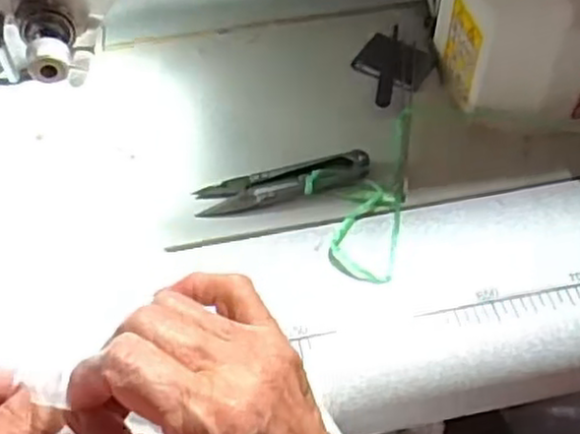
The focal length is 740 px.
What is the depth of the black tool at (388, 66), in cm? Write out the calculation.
Edge pixels: (427, 51), (378, 107)
True span across the view ≈ 4.8 cm
Apparent span = √((427 - 378)² + (107 - 51)²) = 74 px
Distance from the camera = focal length · true span / apparent span = 740 · 4.8 / 74 = 48.0 cm
